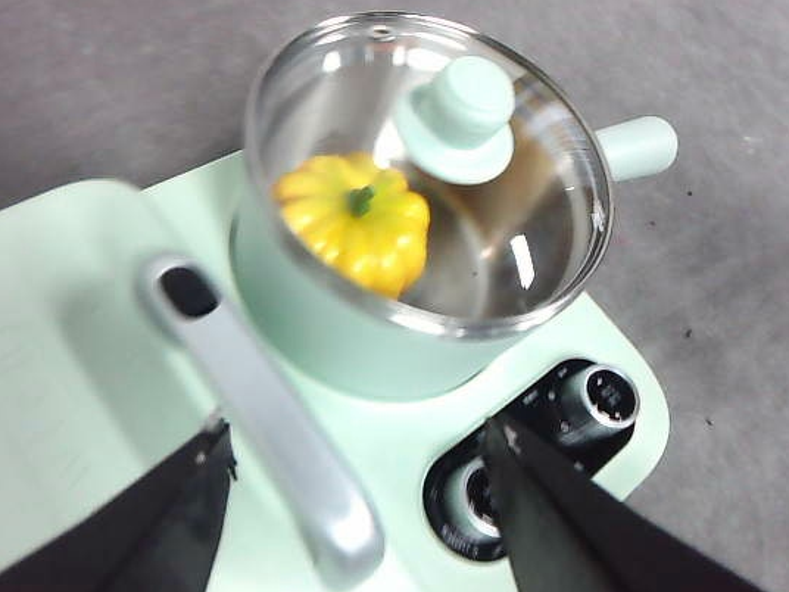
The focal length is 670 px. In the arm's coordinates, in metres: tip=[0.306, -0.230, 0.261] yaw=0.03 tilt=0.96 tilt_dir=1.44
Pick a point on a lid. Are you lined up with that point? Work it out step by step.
Lid: at (401, 220)
Where the gripper would land if it went straight down: (280, 580)
Offset right in the picture ≈ 0.044 m
Offset up in the picture ≈ 0.151 m
Picture right, in the arm's axes = (cos(yaw), sin(yaw)) = (cos(0.03), sin(0.03)) = (1.000, 0.030)
Picture up, in the arm's axes = (-sin(yaw), cos(yaw)) = (-0.030, 1.000)
Move = offset right · picture right + offset up · picture up = 0.044 · (1.000, 0.030) + 0.151 · (-0.030, 1.000) = (0.039, 0.152) m
New position = tip + move = (0.306, -0.230) + (0.039, 0.152) = (0.345, -0.078) m
Length of the move = √(0.039² + 0.152²) = 0.157 m
Lined up (within 0.02 m)? 0.157 ≥ 0.02, so no
